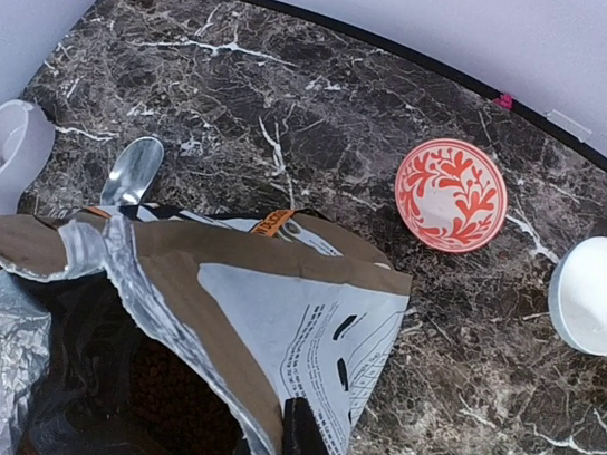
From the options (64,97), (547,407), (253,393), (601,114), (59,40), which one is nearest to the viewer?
(253,393)

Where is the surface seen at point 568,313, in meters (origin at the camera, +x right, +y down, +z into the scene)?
(0.264, 0.086, 0.312)

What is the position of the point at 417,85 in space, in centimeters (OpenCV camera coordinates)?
(14.4, -17.6, 44.1)

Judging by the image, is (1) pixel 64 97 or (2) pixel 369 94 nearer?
(2) pixel 369 94

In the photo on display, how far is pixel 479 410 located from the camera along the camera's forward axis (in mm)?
343

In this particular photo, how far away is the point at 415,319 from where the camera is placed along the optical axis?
375 millimetres

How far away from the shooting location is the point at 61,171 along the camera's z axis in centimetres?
47.0

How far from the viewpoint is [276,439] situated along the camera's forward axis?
0.077 metres

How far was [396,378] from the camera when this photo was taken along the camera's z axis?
0.363 metres

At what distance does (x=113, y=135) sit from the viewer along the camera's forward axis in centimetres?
47.3

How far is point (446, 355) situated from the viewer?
1.189 ft

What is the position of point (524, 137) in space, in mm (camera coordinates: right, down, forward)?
(274, -108, 410)

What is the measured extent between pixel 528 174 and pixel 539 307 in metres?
0.153

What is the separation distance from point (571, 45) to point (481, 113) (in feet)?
0.472

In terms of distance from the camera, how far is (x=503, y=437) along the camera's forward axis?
1.086ft

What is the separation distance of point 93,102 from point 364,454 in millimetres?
589

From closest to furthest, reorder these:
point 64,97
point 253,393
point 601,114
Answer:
point 253,393 < point 601,114 < point 64,97

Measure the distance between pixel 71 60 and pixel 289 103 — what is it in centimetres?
40.7

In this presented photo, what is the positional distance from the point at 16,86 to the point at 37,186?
265 mm

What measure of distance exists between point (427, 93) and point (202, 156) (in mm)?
288

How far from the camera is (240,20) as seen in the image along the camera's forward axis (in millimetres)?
499

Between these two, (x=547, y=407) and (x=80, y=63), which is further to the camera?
(x=80, y=63)

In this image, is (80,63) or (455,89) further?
(80,63)
